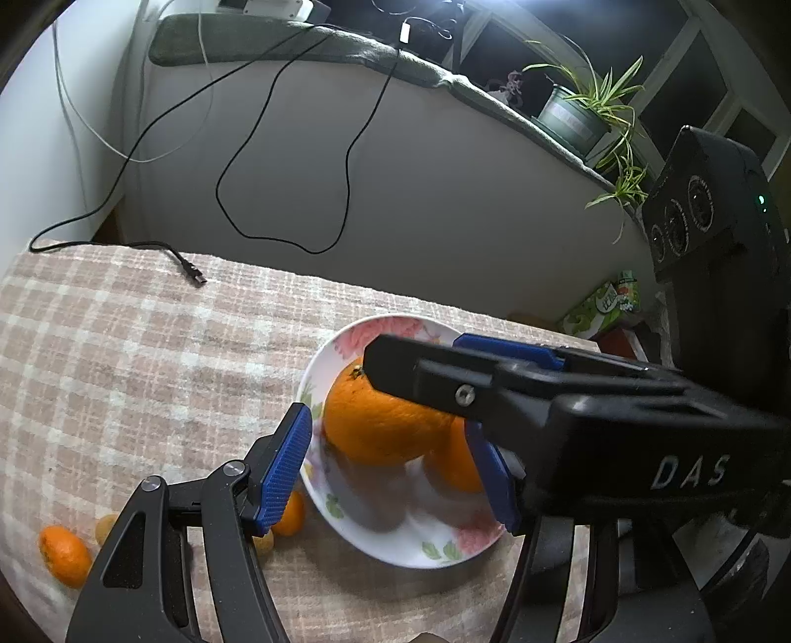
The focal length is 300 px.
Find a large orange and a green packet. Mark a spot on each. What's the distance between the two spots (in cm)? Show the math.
Large orange: pixel (374, 427), depth ≈ 14.2 cm
Green packet: pixel (613, 302), depth ≈ 70.9 cm
Gap in the image plane ≈ 67.3 cm
Depth gap = 70.9 - 14.2 = 56.7 cm
Total distance = √(gap in the image plane² + depth gap²) = √(67.3² + 56.7²) = 88.0 cm
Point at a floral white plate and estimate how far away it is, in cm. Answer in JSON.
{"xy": [402, 516], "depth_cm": 16.3}
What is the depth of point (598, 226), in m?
0.561
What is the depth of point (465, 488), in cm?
17.1
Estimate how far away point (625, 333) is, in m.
0.716
